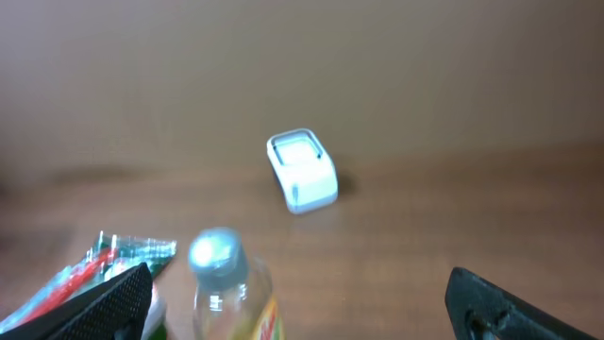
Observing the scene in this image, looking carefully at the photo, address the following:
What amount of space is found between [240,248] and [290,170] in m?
0.313

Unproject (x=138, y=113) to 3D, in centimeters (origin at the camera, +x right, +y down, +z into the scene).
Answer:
(-35.7, -12.3, 67.7)

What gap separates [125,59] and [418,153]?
24.50 inches

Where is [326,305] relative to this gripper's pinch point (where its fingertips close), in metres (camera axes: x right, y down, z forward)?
(0.029, 0.109, 0.227)

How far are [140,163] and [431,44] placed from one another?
682 millimetres

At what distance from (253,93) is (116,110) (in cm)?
33.0

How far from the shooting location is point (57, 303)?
0.324 m

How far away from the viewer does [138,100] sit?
660 millimetres

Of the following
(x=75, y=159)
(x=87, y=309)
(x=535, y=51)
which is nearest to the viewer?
(x=87, y=309)

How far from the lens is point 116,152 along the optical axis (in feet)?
2.427

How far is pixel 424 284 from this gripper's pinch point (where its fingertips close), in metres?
0.278

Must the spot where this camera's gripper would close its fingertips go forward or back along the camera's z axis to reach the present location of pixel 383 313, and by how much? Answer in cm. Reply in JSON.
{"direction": "forward", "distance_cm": 20.6}

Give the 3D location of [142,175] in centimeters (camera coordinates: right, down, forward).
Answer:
(-38.8, 1.5, 75.8)

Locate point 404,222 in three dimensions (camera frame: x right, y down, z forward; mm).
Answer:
(146, 74, 423)

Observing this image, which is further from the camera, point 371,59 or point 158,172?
point 158,172

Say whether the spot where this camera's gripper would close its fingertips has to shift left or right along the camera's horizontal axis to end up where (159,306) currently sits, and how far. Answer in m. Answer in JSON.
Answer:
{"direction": "left", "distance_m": 0.118}

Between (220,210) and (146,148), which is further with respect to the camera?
(146,148)

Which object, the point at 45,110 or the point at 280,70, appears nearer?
the point at 280,70

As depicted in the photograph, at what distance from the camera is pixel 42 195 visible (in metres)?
0.755

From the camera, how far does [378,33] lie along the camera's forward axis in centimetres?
51.6

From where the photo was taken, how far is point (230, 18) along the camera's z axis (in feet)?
1.792

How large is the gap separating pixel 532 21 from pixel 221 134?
58.5 cm

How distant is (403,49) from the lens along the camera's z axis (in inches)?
20.51

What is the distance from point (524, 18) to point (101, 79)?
31.32 inches

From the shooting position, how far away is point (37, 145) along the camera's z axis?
2.548ft

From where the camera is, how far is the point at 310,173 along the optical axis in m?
0.486

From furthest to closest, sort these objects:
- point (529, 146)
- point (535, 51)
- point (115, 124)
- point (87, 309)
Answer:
1. point (115, 124)
2. point (529, 146)
3. point (535, 51)
4. point (87, 309)
